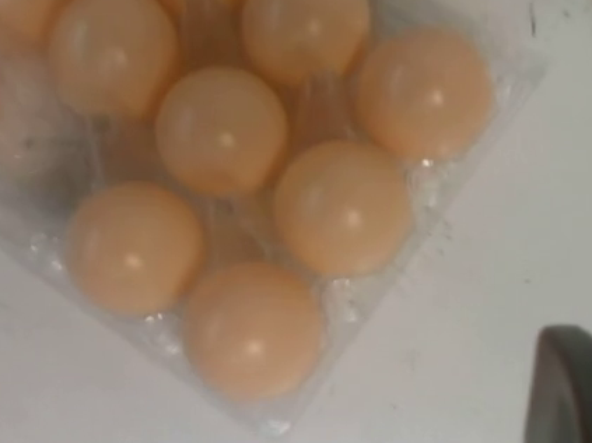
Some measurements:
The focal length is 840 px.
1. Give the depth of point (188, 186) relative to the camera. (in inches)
10.7 in from the camera.
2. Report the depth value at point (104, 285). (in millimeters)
Somewhere near 259 mm.
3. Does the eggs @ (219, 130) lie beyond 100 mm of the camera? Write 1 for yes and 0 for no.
1
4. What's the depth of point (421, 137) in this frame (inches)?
Maybe 10.7 in.
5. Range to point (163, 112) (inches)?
Its depth is about 10.9 in.
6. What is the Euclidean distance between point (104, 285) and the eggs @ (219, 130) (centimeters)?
My estimate is 6.0 cm.
